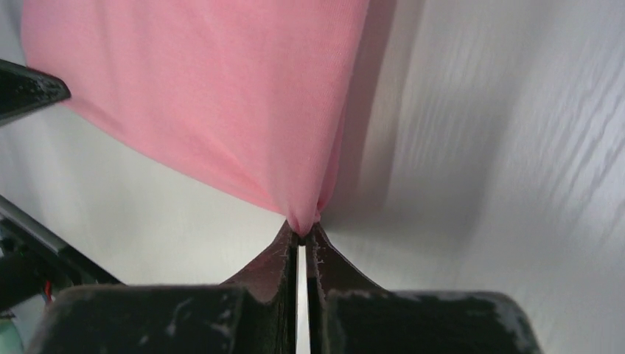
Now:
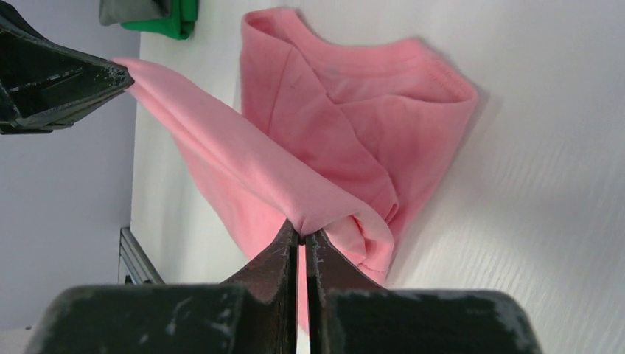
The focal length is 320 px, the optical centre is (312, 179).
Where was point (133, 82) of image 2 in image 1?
moved
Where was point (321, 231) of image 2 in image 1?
on the gripper
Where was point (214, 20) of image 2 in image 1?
out of view
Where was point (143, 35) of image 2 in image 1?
out of view
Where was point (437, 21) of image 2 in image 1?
out of view
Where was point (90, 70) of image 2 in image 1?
moved
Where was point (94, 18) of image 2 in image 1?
out of view
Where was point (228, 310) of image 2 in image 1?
on the gripper
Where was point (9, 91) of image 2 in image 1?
out of view
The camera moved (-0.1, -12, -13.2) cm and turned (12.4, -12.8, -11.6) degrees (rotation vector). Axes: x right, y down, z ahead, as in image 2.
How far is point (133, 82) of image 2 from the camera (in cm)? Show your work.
Same point in image 1: it moved, so can't triangulate
Estimated depth ~ 24.6 cm
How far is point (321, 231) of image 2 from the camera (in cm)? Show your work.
Same point in image 1: it moves with the camera, so can't triangulate
Estimated depth ~ 12.3 cm
